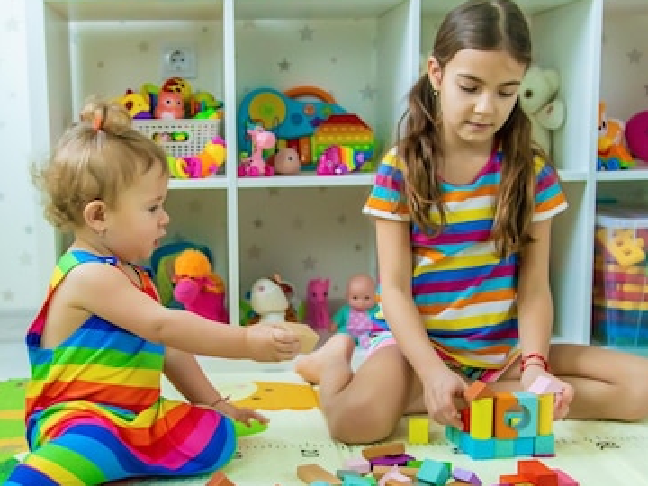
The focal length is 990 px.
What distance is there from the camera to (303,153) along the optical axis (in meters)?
2.24

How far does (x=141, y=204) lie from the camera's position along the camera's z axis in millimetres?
1307

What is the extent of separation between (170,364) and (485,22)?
27.7 inches

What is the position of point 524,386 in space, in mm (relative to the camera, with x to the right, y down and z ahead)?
(309, 221, 1520)

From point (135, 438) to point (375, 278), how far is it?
1112 mm

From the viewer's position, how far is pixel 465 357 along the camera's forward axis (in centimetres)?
161

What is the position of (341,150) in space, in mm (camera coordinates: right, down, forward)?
(37, -199, 2121)

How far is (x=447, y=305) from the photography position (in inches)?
63.1

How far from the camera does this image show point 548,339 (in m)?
1.59

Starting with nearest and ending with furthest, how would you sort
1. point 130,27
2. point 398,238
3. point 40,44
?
1. point 398,238
2. point 40,44
3. point 130,27

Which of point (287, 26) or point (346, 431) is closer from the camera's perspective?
point (346, 431)

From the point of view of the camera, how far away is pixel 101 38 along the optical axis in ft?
7.51

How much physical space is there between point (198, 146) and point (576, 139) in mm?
798

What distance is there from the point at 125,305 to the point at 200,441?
223mm

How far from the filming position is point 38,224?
1.93 m

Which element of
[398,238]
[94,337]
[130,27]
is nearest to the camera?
[94,337]

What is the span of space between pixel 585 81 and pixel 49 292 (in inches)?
48.6

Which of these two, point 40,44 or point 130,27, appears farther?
point 130,27

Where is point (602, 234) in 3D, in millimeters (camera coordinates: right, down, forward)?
(579, -17, 2058)

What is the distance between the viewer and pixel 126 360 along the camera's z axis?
4.25 feet

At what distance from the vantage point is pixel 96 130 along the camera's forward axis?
4.27 feet

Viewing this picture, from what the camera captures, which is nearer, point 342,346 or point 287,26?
point 342,346

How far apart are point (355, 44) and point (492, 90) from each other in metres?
0.90
